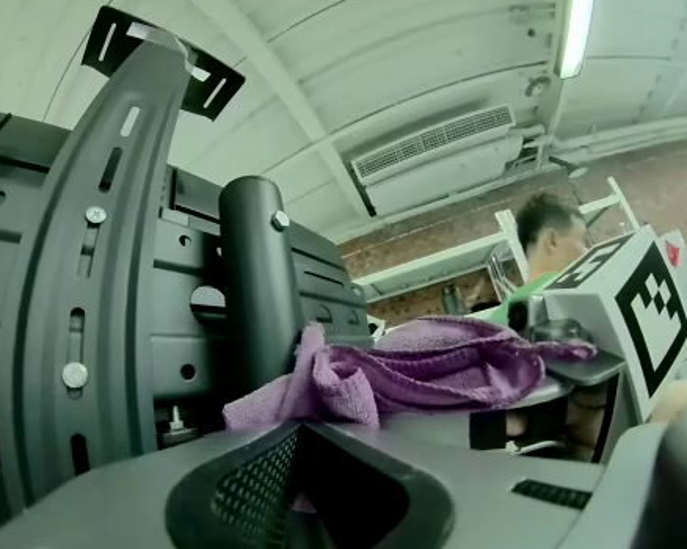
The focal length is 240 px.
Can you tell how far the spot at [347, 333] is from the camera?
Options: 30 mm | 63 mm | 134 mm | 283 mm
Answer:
283 mm
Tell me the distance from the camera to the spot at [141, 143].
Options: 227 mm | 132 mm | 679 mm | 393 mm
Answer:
132 mm
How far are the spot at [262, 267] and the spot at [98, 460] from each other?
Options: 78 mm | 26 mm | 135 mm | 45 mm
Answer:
135 mm
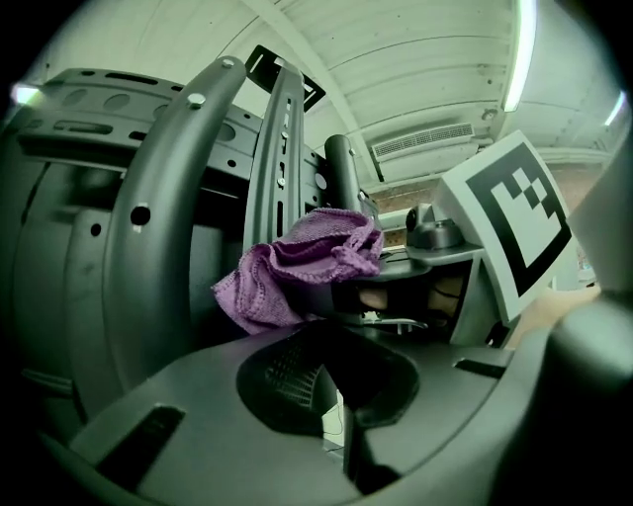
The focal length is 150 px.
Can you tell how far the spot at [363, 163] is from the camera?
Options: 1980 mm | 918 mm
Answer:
1980 mm
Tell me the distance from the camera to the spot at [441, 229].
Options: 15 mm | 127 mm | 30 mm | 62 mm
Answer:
62 mm
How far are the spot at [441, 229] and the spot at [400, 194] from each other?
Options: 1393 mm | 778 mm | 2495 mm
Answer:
2495 mm
